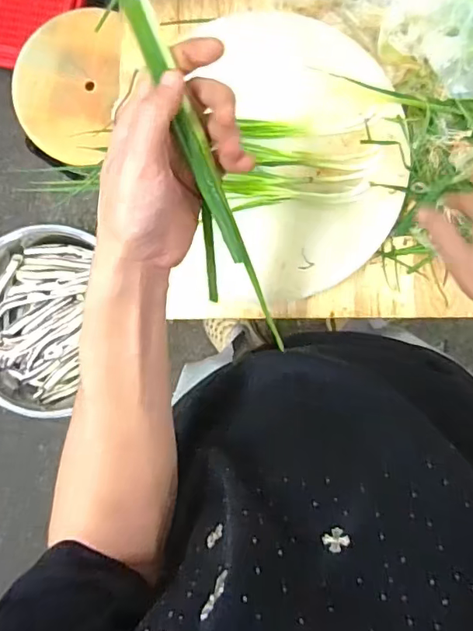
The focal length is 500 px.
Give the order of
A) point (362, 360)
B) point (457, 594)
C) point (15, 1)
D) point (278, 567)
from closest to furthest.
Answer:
point (457, 594), point (278, 567), point (362, 360), point (15, 1)

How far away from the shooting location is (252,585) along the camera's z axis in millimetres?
269

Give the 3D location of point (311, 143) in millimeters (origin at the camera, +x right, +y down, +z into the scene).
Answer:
(96, -219, 611)

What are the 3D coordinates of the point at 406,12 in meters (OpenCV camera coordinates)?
(0.209, -0.370, 0.567)

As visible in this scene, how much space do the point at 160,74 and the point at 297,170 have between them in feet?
1.179

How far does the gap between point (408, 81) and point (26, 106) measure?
748 millimetres

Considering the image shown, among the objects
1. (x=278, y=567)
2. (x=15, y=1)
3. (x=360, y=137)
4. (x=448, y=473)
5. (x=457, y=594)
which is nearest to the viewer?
(x=457, y=594)

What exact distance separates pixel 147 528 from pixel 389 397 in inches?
8.18

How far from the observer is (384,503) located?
0.325 metres

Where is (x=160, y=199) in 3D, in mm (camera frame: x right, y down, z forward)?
(-45, -69, 287)

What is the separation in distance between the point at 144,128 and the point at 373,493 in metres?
0.263

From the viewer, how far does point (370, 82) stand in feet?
1.953

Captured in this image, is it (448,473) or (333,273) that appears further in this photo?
(333,273)

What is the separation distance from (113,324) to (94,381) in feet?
0.136

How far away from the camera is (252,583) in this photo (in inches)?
10.63

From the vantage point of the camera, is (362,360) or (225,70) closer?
(362,360)

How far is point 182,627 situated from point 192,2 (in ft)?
2.233

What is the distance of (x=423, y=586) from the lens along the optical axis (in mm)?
267

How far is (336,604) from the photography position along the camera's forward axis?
0.879 ft

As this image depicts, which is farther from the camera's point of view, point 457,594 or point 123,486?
point 123,486

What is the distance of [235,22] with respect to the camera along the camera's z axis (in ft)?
1.888

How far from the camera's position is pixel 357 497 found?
33.6cm

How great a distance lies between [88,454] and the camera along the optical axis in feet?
1.146
